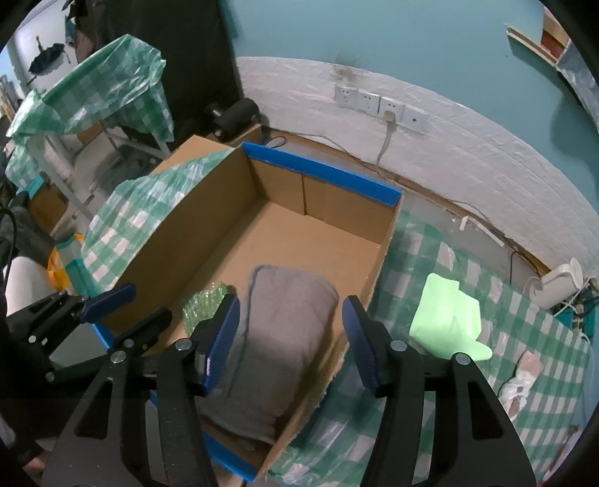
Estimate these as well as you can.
Check: the box seen at (337, 195) nearer than 0.48 m to camera?
A) No
B) Yes
B)
What's the distance from my viewpoint to the light green cloth seen at (446, 318)?
A) 0.450 m
B) 0.887 m
C) 1.750 m
D) 0.228 m
D)
Please report the distance between the lens and the checked desk seen at (431, 255).
A) 0.179 m
B) 0.278 m
B)
Which has the lower depth value, the spot at (360, 121) or the grey towel seen at (285, 337)?
A) the spot at (360, 121)
B) the grey towel seen at (285, 337)
B)
Guess how far the spot at (302, 81) is from the lens.
A) 1.226 m
B) 0.736 m
B)
Quick one: depth of the spot at (376, 119)?
A) 0.473 m
B) 0.692 m
B)
What is the distance between the camera and the spot at (245, 359)?
A) 0.145 m
B) 0.215 m
C) 0.318 m
B)
